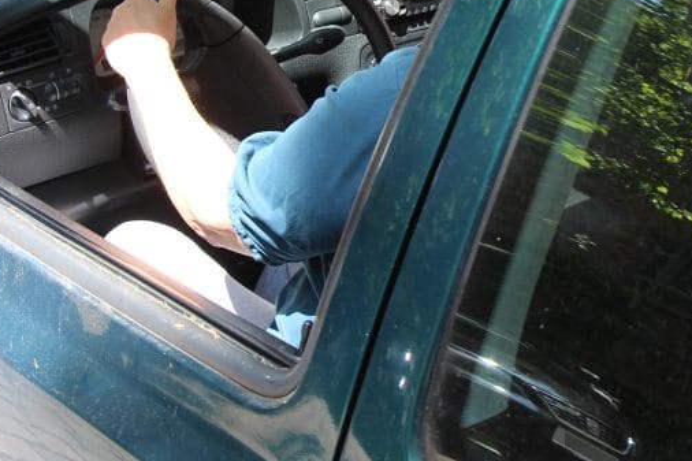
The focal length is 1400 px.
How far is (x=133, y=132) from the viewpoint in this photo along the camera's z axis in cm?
254

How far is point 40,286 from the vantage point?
1.73 metres

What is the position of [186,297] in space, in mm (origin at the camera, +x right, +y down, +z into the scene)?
(-181, 75, 1613)

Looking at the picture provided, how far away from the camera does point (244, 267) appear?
2.39 metres

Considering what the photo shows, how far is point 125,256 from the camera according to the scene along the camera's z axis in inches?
67.9

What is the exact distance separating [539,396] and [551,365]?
29 mm

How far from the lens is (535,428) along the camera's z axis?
1221mm

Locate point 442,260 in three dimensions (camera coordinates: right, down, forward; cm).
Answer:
(9, 3, 124)

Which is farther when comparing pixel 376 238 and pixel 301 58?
pixel 301 58

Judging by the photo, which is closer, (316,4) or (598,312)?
(598,312)

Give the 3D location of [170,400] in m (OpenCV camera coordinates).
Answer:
(-0.19, 0.18, 1.52)

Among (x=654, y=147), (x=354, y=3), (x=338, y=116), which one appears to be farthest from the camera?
(x=354, y=3)

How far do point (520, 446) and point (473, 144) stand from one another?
0.87 ft

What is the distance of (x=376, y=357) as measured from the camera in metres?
1.29

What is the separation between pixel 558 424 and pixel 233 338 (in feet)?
1.44

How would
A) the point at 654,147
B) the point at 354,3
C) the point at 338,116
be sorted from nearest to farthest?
the point at 654,147, the point at 338,116, the point at 354,3

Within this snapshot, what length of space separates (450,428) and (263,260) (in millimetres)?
484

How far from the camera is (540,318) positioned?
47.9 inches

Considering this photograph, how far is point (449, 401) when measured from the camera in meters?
1.26

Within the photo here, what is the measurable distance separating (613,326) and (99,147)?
1.52 metres

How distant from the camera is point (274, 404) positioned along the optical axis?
140 cm

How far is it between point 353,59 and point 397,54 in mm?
1246
